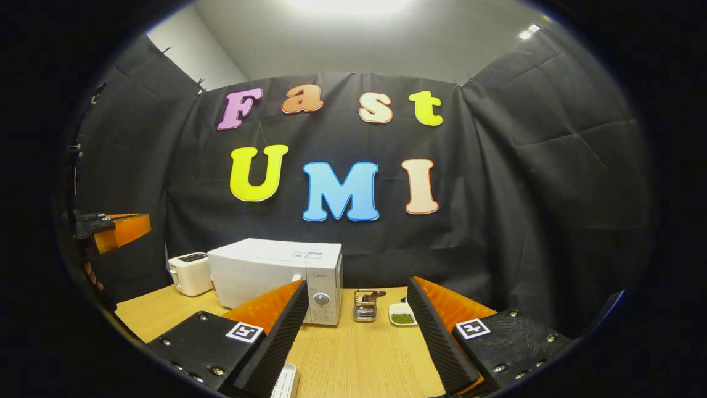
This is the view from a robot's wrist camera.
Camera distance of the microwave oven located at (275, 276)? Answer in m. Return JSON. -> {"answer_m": 0.48}
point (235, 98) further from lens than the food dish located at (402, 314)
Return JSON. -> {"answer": true}
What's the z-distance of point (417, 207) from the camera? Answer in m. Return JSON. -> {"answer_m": 0.88}
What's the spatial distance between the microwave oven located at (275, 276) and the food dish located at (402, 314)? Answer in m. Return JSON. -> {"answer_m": 0.42}
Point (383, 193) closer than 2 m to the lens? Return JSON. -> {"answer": true}
